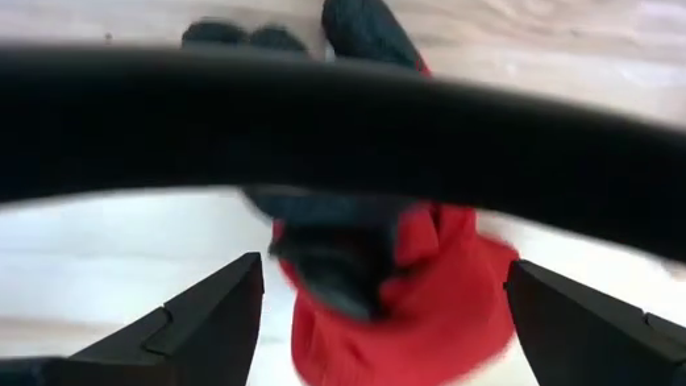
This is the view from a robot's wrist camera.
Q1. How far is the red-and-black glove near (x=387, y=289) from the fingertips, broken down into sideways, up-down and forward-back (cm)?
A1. Left by 0.2 cm; down by 0.4 cm; forward by 0.3 cm.

